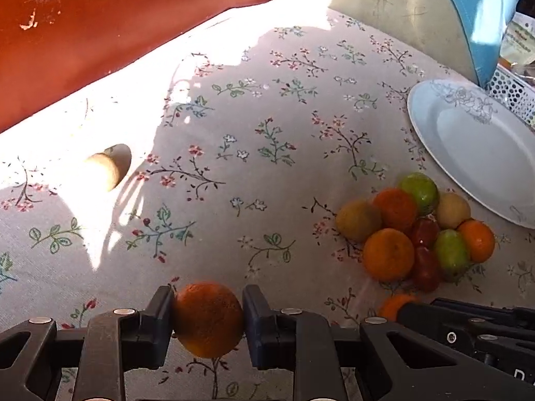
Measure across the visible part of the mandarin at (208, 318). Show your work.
True size ≈ 2.8 cm
Opposite edges: (207, 282), (210, 359)
Size in pixels = √((210 − 207)² + (359 − 282)²) = 77 px
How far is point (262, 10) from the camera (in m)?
0.449
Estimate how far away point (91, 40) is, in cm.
30.8
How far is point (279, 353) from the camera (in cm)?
9.6
